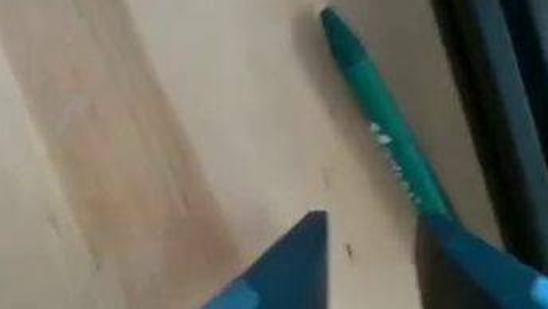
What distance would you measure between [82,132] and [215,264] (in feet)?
0.14

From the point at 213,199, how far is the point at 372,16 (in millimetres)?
59

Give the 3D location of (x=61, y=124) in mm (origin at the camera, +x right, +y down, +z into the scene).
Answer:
(-48, -7, 123)

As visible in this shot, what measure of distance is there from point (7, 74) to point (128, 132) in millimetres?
29

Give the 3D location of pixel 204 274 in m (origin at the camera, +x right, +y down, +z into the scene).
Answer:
(-0.017, 0.029, 0.130)

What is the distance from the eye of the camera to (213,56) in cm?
12.4

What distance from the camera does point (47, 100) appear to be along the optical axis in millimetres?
122

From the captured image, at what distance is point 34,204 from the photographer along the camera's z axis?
12.4 centimetres

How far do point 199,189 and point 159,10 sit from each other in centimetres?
4.3

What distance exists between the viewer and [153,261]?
0.13 meters

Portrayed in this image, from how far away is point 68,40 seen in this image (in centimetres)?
12.1

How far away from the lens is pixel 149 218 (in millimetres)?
127

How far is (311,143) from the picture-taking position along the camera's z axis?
12.8 centimetres

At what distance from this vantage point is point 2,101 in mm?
121

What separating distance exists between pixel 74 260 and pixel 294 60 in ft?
0.23

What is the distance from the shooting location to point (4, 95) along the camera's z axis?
0.397 ft

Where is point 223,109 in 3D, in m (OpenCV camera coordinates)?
(-0.012, -0.011, 0.125)

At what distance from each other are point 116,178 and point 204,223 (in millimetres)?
23
